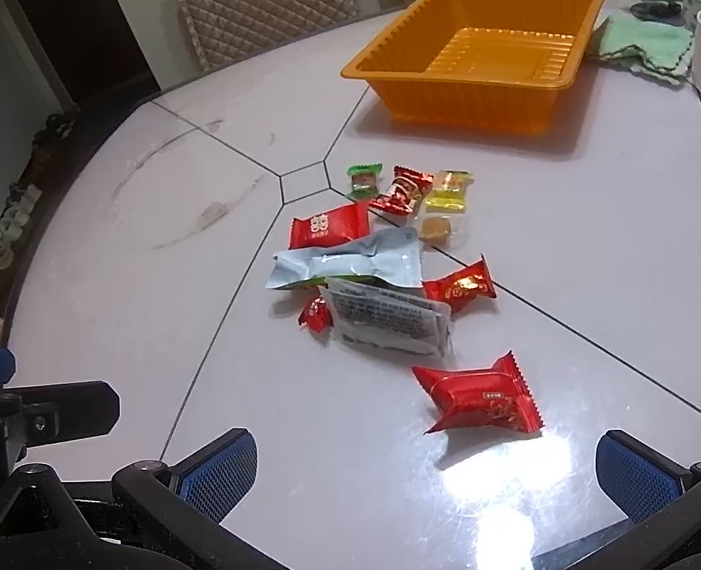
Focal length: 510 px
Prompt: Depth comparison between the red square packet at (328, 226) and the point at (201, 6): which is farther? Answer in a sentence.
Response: Out of the red square packet at (328, 226) and the point at (201, 6), the one further from the camera is the point at (201, 6).

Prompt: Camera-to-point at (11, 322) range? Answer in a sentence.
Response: The camera's distance to the point at (11, 322) comes out to 0.498m.

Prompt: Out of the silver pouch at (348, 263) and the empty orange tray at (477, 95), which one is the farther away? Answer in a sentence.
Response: Between the empty orange tray at (477, 95) and the silver pouch at (348, 263), the one that lies farther from the camera is the empty orange tray.

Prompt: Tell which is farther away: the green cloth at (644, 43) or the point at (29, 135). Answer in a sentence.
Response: Given the green cloth at (644, 43) and the point at (29, 135), the farther one from the lens is the point at (29, 135).

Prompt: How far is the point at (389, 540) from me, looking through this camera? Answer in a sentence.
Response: From the viewpoint of this photo, the point at (389, 540) is 0.262m away.

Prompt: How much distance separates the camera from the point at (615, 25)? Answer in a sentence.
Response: Along the camera's viewing axis, the point at (615, 25) is 0.501m out.

